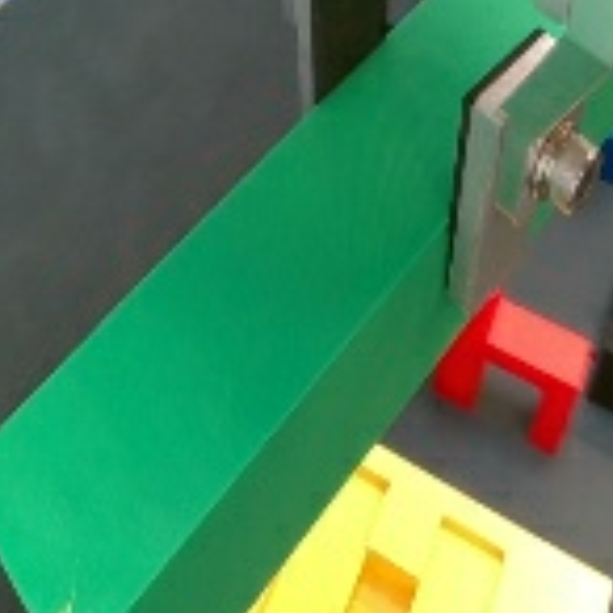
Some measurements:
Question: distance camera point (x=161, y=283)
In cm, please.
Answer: 14.0 cm

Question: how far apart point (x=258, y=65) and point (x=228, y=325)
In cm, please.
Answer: 45.1 cm

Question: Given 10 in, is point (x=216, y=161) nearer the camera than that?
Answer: no

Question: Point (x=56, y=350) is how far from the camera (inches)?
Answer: 17.0 in

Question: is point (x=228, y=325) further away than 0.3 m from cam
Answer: no

